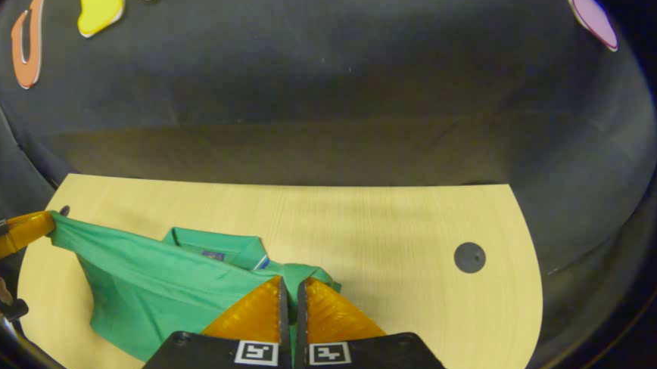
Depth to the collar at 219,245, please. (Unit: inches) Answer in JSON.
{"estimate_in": 12.4}
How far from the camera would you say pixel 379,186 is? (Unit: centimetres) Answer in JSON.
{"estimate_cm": 39.3}
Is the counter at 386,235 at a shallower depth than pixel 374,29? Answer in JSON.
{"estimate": false}
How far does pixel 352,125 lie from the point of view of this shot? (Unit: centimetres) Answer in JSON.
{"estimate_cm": 25.5}
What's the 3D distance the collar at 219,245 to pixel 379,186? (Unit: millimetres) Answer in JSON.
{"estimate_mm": 269}
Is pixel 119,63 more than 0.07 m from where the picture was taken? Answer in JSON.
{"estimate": true}
